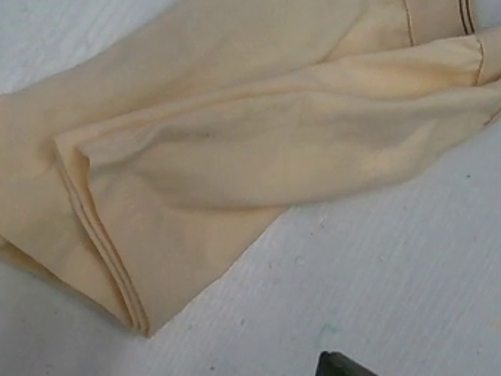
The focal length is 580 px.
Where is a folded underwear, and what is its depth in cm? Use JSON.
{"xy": [230, 159], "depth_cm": 23.3}
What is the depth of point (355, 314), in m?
0.263
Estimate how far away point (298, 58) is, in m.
0.237
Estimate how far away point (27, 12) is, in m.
0.222
